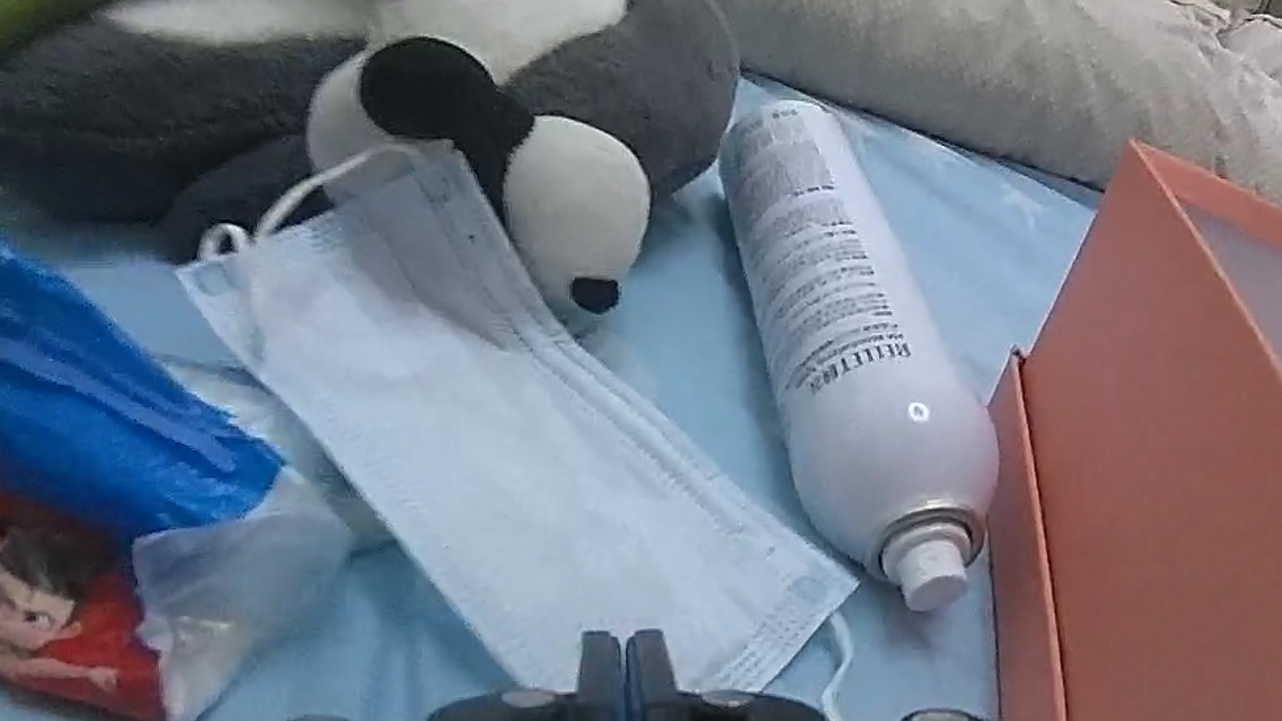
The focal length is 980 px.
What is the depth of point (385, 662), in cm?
21.0
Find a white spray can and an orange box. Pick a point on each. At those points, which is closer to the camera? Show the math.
White spray can: at (847, 357), depth ≈ 26.7 cm
Orange box: at (1240, 449), depth ≈ 16.2 cm
Comparison: 16.2 < 26.7
Answer: orange box
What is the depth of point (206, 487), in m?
0.182
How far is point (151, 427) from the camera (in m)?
0.184
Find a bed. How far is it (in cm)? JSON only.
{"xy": [389, 648], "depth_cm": 21.3}
